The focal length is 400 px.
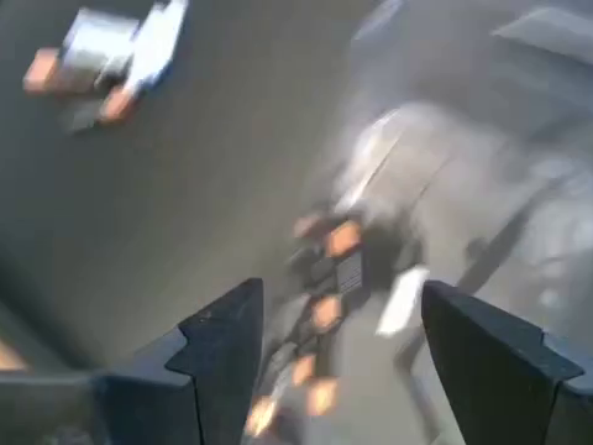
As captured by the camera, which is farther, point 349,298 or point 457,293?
point 349,298

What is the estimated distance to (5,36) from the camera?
0.888 ft

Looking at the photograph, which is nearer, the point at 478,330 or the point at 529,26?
the point at 478,330

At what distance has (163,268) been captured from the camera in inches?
10.26

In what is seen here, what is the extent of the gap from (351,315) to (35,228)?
220mm

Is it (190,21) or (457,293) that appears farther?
(190,21)

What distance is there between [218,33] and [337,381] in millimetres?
234

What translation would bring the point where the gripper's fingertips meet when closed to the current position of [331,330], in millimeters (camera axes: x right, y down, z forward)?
(12, 48, 141)

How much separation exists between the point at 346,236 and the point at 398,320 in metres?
0.061

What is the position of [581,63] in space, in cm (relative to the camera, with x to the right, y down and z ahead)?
(17.0, -9.5, 23.8)

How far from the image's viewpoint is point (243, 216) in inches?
10.08

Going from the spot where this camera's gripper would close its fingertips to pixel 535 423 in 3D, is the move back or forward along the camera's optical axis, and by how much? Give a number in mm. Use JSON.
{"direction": "back", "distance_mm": 51}

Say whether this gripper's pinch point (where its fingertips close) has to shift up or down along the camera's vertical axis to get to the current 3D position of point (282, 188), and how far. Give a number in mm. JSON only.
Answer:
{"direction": "up", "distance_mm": 42}

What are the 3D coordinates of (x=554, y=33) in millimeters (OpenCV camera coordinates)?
(154, -113, 239)

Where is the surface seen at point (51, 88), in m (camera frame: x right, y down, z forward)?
(-0.166, -0.090, 0.268)

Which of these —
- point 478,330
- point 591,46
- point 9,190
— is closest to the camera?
point 478,330

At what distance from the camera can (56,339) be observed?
26.6 centimetres

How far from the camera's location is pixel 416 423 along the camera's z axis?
0.805ft

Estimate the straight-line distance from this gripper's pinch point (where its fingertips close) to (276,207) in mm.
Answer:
149

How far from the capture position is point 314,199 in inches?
9.92

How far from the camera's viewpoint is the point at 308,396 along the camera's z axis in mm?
252

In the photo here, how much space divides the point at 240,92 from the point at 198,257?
0.110 meters

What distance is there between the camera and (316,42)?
25.2 cm

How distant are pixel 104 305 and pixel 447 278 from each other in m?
0.223

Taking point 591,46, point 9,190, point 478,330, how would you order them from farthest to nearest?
point 9,190 → point 591,46 → point 478,330

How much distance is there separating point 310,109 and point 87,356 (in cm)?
22.0

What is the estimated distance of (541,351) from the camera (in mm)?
64
